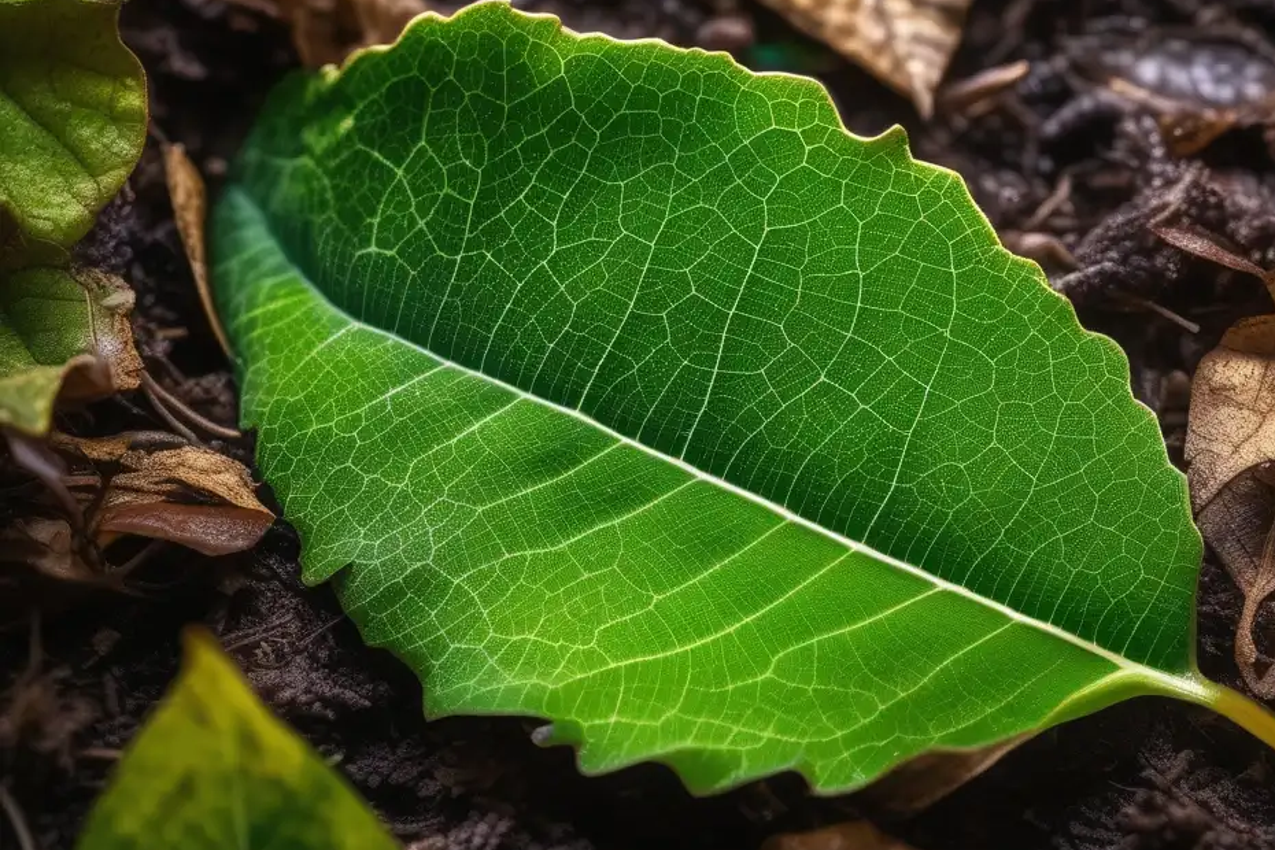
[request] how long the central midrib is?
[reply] 3.0 inches.
